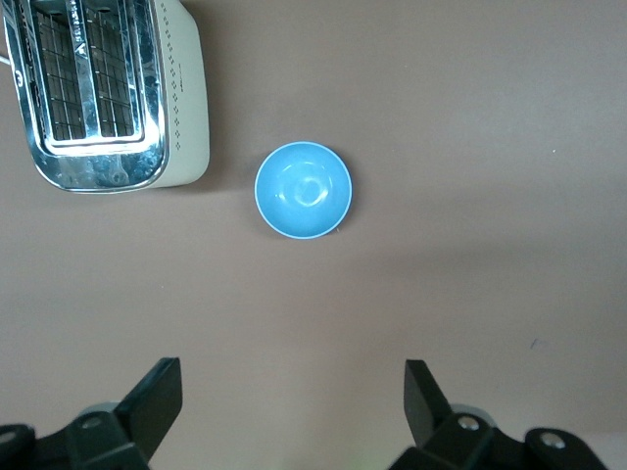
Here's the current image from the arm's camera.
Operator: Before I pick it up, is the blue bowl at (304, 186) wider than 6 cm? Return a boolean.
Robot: True
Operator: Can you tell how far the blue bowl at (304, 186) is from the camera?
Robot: Roughly 57.2 cm
